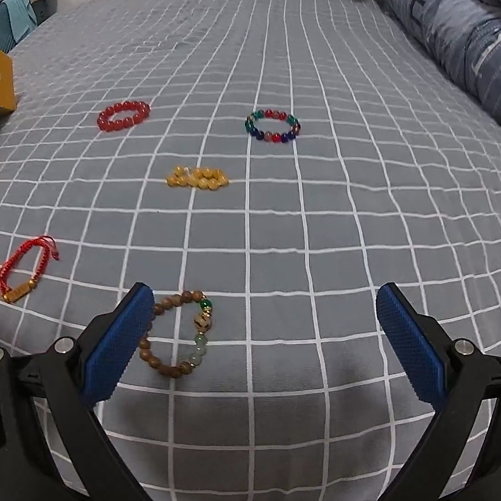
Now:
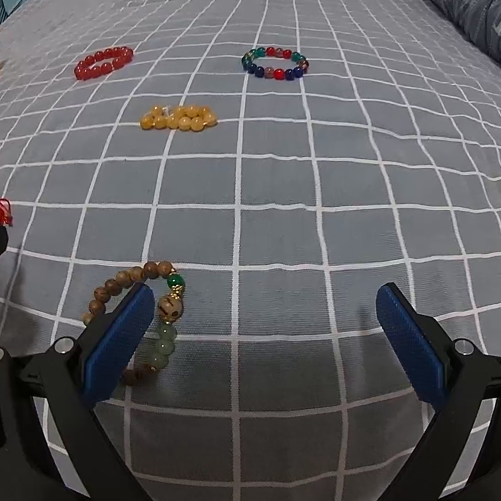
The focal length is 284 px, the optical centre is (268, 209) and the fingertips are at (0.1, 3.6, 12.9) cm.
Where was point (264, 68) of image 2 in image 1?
[264, 132]
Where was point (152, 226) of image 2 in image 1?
[185, 265]
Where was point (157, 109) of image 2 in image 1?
[179, 170]
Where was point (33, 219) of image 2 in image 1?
[80, 256]
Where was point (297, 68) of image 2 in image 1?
[290, 131]
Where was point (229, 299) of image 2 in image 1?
[244, 316]
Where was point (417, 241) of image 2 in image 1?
[381, 273]
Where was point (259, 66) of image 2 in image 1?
[259, 130]
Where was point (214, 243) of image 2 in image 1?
[231, 277]
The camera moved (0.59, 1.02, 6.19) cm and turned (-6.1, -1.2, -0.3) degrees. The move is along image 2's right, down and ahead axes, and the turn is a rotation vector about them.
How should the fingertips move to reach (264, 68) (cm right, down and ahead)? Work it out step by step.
In image 1: (264, 132)
Lens distortion: too large to triangulate
Estimated depth: about 23.6 cm
Right of the camera: about -0.4 cm
Down from the camera: about -12.8 cm
Offset = (right, down, depth) - fingertips = (-0.4, -12.8, 23.6) - (0.1, 3.6, 12.9) = (-0.5, -16.4, 10.7) cm
Between the fingers? no
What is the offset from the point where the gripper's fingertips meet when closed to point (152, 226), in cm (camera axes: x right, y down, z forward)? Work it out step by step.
In image 1: (185, 265)
Lens distortion: small
With the camera's turn undone = (185, 265) rotated by (6.1, 1.2, 0.3) degrees = (192, 233)
Disparity in x = 192 - 152 = 40 px
Pixels from centre = 192 - 268 = -76 px
Depth = (focal length * move right - pixels from centre * move ahead) / disparity = (284 * 0.59 - (-76) * 6.19) / 40 = (167.56 - (-470.44)) / 40 = 638 / 40 = 15.9 cm
Right of the camera: about -6.9 cm
Down from the camera: about 1.0 cm
Offset = (right, down, depth) - fingertips = (-6.9, 1.0, 15.9) - (0.1, 3.6, 12.9) = (-7.0, -2.6, 3.0) cm
Between the fingers? no
